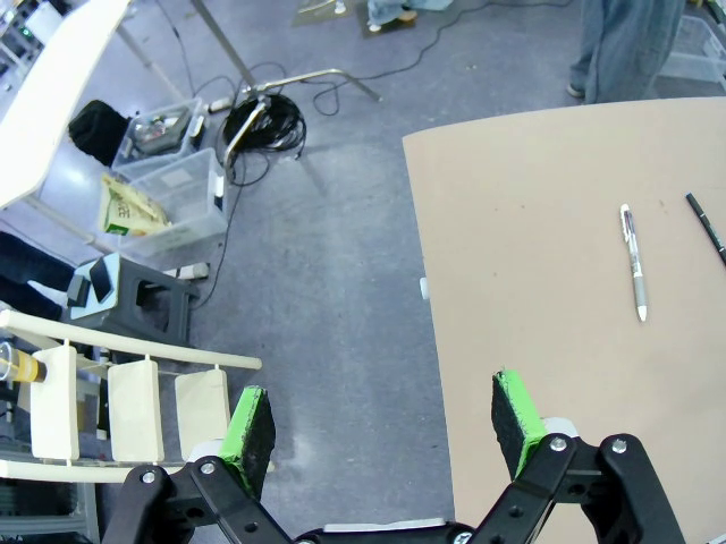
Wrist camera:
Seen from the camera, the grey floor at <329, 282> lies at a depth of 1.50 m.
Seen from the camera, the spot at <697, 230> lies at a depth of 0.39 m.
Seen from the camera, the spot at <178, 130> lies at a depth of 1.84 m.
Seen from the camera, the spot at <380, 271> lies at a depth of 1.47 m.
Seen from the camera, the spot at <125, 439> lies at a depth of 1.02 m.
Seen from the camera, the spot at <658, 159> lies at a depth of 0.43 m.
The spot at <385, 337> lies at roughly 1.39 m from the camera.
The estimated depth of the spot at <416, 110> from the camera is 1.67 m.
